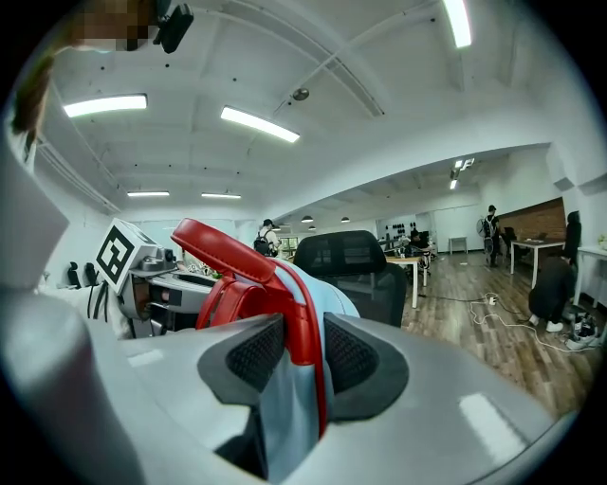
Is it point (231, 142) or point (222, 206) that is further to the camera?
point (222, 206)

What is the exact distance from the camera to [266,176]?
4593 millimetres

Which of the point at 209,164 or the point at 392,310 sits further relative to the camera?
the point at 209,164

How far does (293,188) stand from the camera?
4.107m

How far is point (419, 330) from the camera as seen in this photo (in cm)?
122.4

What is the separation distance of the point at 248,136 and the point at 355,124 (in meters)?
2.381

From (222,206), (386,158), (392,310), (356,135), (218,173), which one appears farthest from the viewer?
(222,206)

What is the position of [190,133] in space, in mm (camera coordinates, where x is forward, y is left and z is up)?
(2158, 2458, 2384)

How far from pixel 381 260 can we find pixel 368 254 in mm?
53

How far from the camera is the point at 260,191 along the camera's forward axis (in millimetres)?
5687

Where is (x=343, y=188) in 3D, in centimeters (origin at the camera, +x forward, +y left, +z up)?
(285.7, -85.6, 115.4)

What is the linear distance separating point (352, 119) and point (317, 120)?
2.416ft

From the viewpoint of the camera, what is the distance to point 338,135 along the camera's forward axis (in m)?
2.767

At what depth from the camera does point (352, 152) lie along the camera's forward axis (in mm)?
2607

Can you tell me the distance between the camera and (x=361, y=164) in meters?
2.498

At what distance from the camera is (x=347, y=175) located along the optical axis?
276.6 centimetres

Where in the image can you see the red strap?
(304, 318)

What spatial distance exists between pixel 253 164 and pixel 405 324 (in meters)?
4.948
